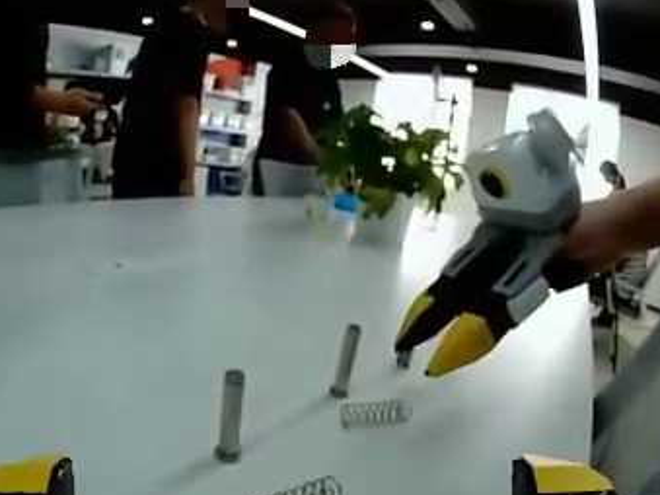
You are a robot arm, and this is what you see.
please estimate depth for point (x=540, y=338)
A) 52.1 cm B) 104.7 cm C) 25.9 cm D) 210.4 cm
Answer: A)
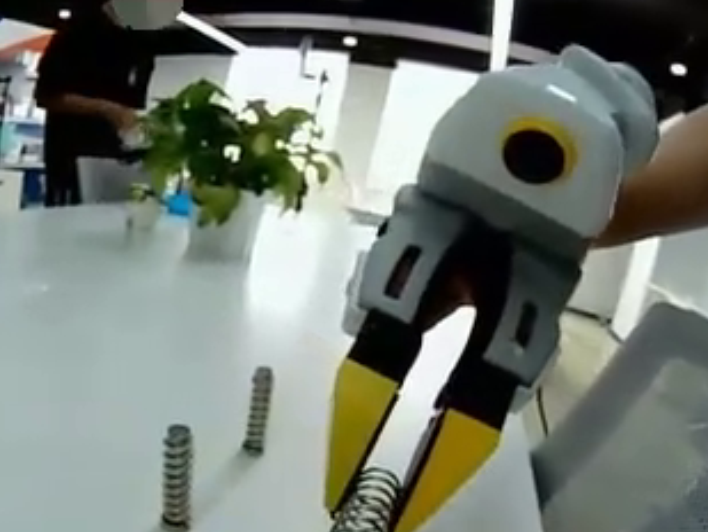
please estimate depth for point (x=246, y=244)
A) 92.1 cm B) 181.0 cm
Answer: A)
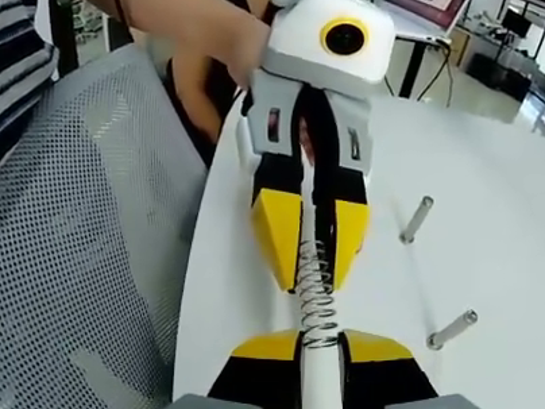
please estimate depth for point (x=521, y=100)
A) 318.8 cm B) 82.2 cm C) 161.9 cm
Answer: A)
